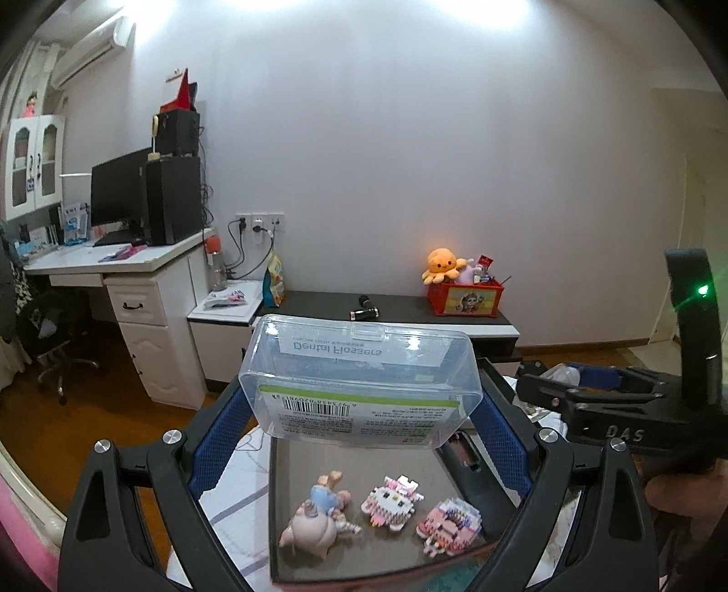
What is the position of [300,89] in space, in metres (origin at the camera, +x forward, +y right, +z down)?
(1.005, -0.262, -0.964)

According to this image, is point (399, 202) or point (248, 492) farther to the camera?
point (399, 202)

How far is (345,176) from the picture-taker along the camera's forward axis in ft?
3.911

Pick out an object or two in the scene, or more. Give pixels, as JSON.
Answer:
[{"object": "tray", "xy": [291, 565]}, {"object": "clear box", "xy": [360, 378]}]

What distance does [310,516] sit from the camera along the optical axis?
6.71 inches

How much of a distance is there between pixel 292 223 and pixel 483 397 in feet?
4.254

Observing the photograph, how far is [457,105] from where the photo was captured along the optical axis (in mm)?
1044

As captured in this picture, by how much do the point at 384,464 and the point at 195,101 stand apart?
63.54 inches

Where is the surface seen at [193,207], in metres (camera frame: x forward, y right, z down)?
(1.077, -0.751, -0.421)

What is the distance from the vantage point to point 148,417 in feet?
3.188

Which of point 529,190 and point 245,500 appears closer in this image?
point 245,500

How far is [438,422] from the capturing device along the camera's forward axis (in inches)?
3.93

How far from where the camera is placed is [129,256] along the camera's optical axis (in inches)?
32.79

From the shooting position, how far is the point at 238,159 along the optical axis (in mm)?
1129

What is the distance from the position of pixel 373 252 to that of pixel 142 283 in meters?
1.030

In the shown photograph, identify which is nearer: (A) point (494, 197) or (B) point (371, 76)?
(B) point (371, 76)

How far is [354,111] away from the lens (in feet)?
3.491

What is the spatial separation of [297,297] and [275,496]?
119.6 centimetres
